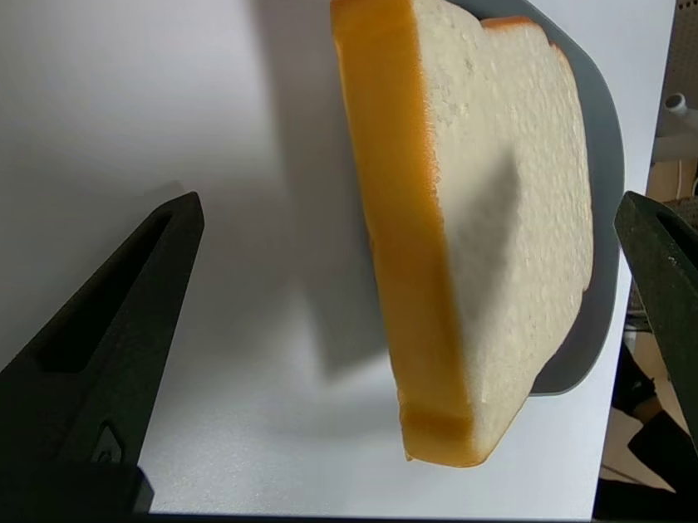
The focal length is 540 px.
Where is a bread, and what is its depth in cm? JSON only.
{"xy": [514, 204], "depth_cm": 14.6}
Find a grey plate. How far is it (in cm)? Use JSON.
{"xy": [610, 147], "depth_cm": 24.1}
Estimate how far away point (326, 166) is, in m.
0.163
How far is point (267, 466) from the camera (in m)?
0.146
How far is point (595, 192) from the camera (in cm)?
23.5
